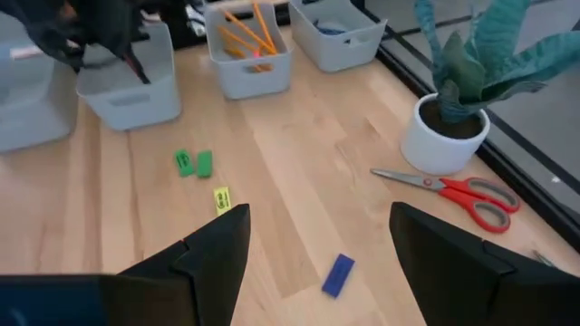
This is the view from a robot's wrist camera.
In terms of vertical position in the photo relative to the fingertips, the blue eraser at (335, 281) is further down.
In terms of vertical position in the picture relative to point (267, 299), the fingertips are further up.
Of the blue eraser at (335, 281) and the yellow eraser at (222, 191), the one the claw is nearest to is the blue eraser.
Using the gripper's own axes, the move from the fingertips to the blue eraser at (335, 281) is 3.9cm to the right, 18.3cm down and 16.7cm forward.
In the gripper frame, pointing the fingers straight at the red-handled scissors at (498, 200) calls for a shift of 26.5cm to the right and 12.4cm down.
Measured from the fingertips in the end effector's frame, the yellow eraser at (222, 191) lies 10.6cm to the left, 12.2cm down and 27.1cm forward.
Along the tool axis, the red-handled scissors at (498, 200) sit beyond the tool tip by 24.9cm.
